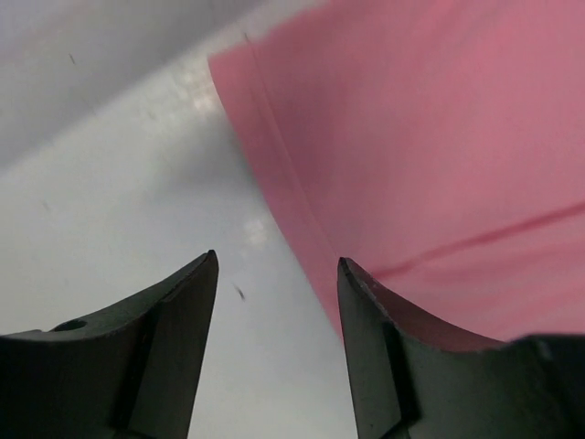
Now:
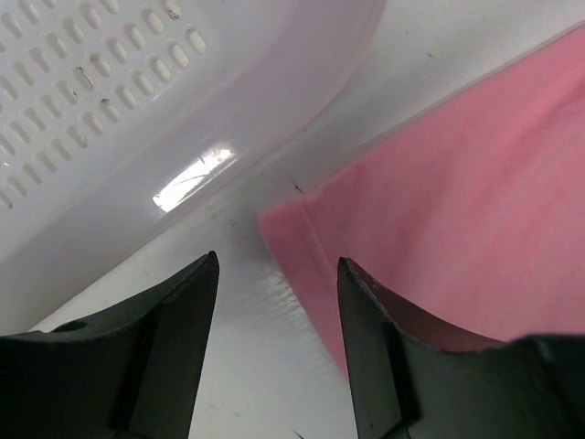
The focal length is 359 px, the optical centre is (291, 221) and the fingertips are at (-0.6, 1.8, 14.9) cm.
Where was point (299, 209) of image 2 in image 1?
[248, 57]
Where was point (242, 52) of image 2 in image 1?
out of view
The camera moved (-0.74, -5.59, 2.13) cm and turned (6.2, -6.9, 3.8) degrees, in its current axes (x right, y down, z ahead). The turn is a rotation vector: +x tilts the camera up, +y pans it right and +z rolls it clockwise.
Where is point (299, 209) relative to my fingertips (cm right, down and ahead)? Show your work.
In image 1: (248, 57)
Lens distortion: small
Without the rotation = (248, 57) rotated by (-6.2, 6.9, -3.8) degrees = (283, 105)
Shift in y = 105 - 209 = -104 px
Pixels from centre = 105 - 221 = -116 px
Depth = (focal length * move down - pixels from centre * move ahead) / shift = (359 * (-5.59) - (-116) * 2.13) / (-104) = (-2006.81 - (-247.08)) / (-104) = -1759.73 / (-104) = 16.9 cm
Right of the camera = (x - centre x) * depth / focal length = (299 - 291) * 16.9 / 359 = 0.4 cm
Down from the camera = (y - centre y) * depth / focal length = (209 - 221) * 16.9 / 359 = -0.6 cm
Offset = (right, down, depth) - fingertips = (0.4, -0.6, 16.9) - (-0.6, 1.8, 14.9) = (1.0, -2.4, 2.0) cm
Between the fingers? no
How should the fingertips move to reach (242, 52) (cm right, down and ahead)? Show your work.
In image 1: out of view, so can't triangulate
Depth by eye: about 15.2 cm
Right of the camera = (x - centre x) * depth / focal length = (242 - 291) * 15.2 / 359 = -2.1 cm
Down from the camera = (y - centre y) * depth / focal length = (52 - 221) * 15.2 / 359 = -7.2 cm
Offset = (right, down, depth) - fingertips = (-2.1, -7.2, 15.2) - (-0.6, 1.8, 14.9) = (-1.5, -9.0, 0.3) cm
Between the fingers? no
